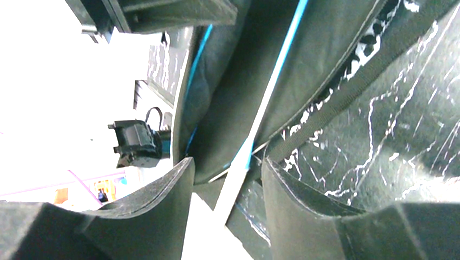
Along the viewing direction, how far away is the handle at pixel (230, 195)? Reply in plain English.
It's 14.4 inches away.
